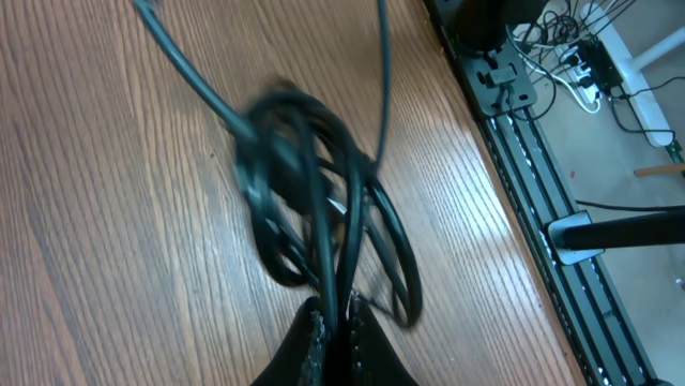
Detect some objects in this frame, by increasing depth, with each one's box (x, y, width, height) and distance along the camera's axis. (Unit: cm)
- white power strip: [554, 45, 48, 59], 140.2 cm
- black power adapter: [577, 40, 46, 55], 141.0 cm

